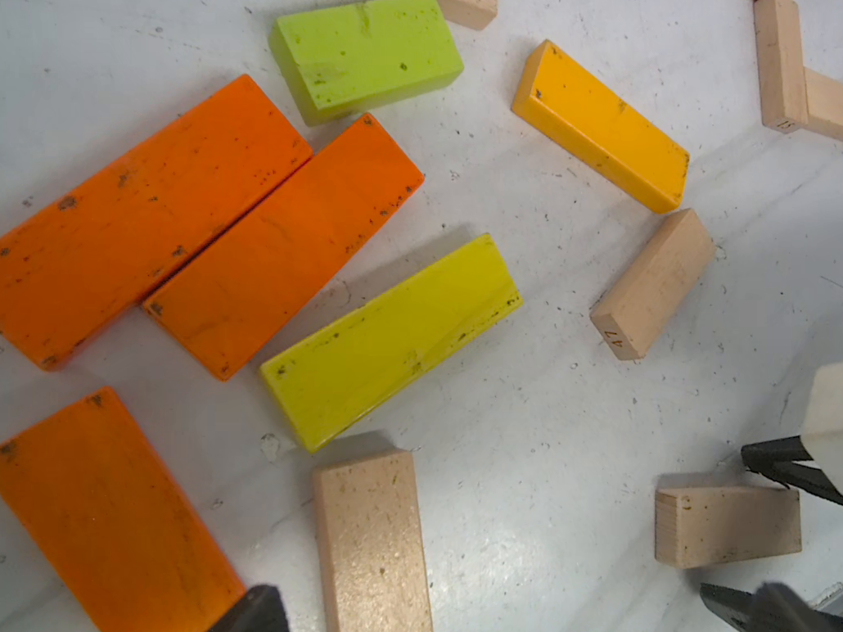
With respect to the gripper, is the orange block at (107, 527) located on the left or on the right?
left

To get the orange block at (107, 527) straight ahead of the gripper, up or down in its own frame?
down

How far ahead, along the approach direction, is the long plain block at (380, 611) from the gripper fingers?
1.9 inches

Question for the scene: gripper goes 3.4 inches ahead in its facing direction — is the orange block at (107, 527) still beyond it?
no

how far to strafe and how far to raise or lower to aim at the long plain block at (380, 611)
left by 1.5 inches, down by 2.7 inches

